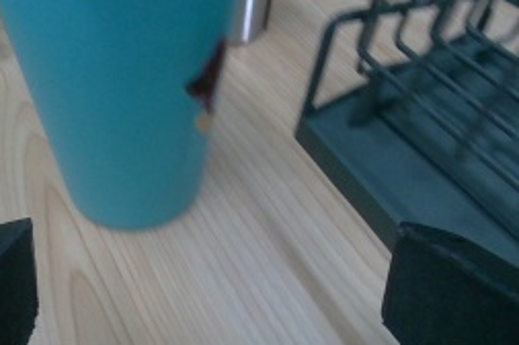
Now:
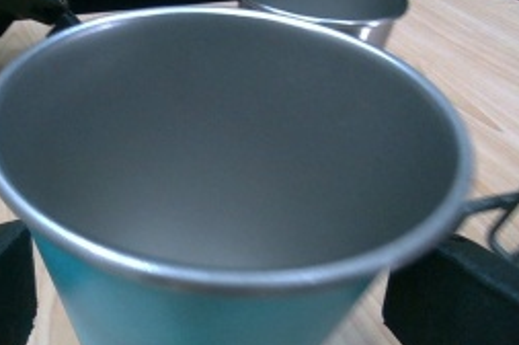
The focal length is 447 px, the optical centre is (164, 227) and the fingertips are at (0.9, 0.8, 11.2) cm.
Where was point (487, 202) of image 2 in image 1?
[346, 12]
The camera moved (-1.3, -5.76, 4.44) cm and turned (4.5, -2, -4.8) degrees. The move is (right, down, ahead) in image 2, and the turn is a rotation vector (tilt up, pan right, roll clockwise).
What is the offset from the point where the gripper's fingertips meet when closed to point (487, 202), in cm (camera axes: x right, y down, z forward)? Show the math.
In image 1: (346, 12)
Lens distortion: small
With the camera's turn undone = (346, 12) rotated by (-4.5, 2, 4.8) degrees = (374, 67)
Parallax in y = 67 − 202 = -135 px
Pixels from centre = 67 − 227 = -160 px
Depth = (focal length × move down − pixels from centre × move ahead) ÷ parallax = (447 × (-5.76) − (-160) × 4.44) ÷ (-135) = (-2574.72 − (-710.4)) ÷ (-135) = -1864.32 ÷ (-135) = 13.8 cm
Right of the camera = (x − centre x) × depth ÷ focal length = (487 − 164) × 13.8 ÷ 447 = 10.0 cm
Down from the camera = (y − centre y) × depth ÷ focal length = (202 − 227) × 13.8 ÷ 447 = -0.8 cm
Offset = (right, down, depth) − fingertips = (10.0, -0.8, 13.8) − (0.9, 0.8, 11.2) = (9.1, -1.6, 2.6) cm
Between the fingers? no
